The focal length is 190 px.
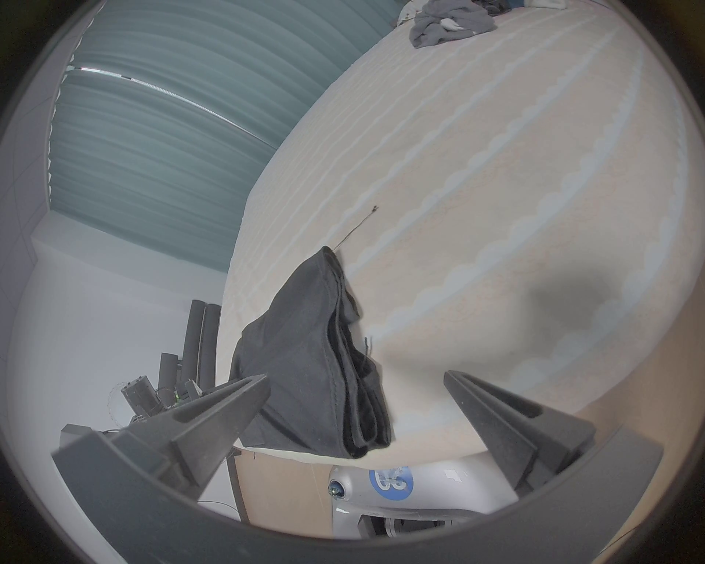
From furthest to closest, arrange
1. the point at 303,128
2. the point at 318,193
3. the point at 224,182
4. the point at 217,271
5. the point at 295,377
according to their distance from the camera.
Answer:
1. the point at 217,271
2. the point at 224,182
3. the point at 303,128
4. the point at 318,193
5. the point at 295,377

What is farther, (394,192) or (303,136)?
(303,136)

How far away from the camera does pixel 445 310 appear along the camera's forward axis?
12.3 cm

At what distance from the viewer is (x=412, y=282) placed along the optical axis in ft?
0.486

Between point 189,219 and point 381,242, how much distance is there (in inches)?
85.85

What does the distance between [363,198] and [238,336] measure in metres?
0.436

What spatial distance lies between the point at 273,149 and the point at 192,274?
1.700 metres

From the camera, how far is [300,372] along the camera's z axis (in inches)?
7.76

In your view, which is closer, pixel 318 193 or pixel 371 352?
pixel 371 352

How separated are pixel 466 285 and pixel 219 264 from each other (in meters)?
2.620

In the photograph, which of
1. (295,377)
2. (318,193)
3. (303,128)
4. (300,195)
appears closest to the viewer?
(295,377)

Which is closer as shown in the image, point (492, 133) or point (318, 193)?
point (492, 133)

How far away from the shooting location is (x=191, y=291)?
176.5 cm

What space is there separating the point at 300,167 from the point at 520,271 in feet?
1.755

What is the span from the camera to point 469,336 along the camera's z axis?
0.352 ft

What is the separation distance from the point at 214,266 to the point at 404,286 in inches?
102.78

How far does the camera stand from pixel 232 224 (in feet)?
5.630

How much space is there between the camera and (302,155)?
0.501m

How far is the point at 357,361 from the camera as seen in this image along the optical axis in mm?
155

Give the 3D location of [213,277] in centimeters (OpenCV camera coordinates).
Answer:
(-173.2, -7.1, 204.8)

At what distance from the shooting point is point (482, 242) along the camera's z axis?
4.57 inches

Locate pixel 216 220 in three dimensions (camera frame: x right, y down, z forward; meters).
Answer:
(-1.364, -0.624, 1.610)

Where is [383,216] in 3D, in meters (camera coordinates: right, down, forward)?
(0.032, -0.070, 0.192)
